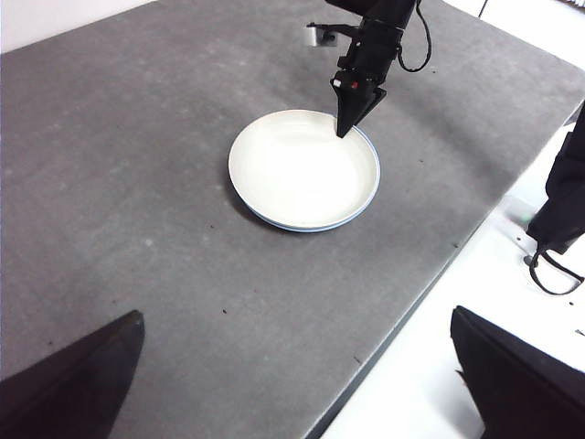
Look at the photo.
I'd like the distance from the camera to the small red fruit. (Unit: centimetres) This image doesn't seem to have a small red fruit in it.
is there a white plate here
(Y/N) Y
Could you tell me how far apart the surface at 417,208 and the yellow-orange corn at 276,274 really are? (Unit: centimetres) I don't see the yellow-orange corn anywhere in the frame.
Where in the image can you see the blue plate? 363,204
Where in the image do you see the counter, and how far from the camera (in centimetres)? 138,183, 58.0 centimeters
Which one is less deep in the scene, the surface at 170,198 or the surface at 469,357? Should be the surface at 469,357.
